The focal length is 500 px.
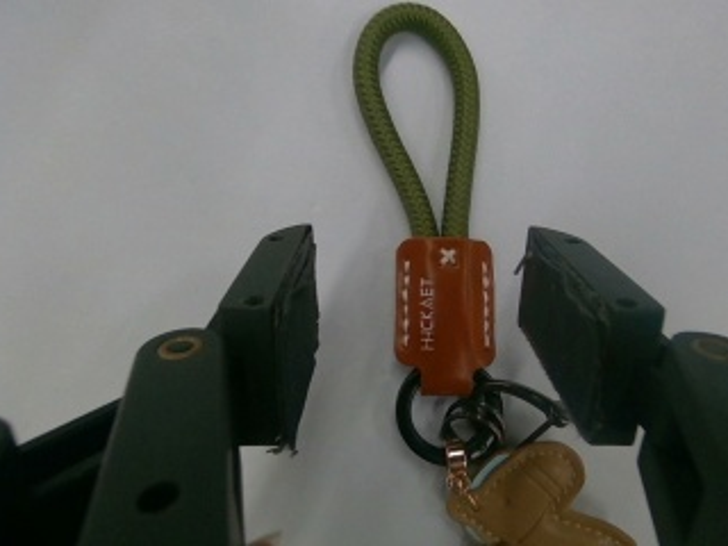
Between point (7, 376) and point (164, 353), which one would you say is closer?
point (164, 353)

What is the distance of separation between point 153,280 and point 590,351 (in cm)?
11.3

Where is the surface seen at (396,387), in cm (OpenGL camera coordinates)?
(0.9, -3.2, -13.6)

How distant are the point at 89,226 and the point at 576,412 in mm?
131

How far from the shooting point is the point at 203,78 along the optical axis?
0.14 meters

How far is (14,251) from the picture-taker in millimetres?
140

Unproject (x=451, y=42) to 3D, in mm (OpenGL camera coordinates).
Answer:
(24, 63, -134)

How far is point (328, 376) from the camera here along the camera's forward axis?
13.7 centimetres

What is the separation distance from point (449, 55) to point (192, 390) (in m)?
0.11

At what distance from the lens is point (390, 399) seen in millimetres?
136

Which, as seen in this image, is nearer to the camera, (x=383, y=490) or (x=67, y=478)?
(x=67, y=478)

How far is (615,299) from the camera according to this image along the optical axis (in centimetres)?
7.5

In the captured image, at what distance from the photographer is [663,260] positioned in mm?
136

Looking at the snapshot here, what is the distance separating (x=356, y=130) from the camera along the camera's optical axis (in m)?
0.14

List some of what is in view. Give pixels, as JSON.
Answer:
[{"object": "rope keychain", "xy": [442, 308]}]

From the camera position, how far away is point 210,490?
5.2cm

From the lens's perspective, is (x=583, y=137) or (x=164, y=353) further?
(x=583, y=137)
